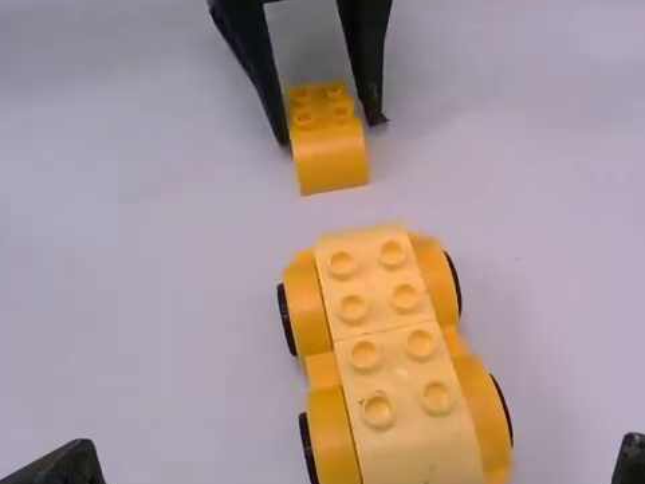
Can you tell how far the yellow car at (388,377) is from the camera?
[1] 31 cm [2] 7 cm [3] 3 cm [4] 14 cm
[4]
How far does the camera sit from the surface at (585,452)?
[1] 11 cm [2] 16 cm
[2]
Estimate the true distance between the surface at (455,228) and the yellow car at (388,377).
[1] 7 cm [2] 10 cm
[2]
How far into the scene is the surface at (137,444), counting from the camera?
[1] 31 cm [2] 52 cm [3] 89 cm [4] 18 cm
[4]
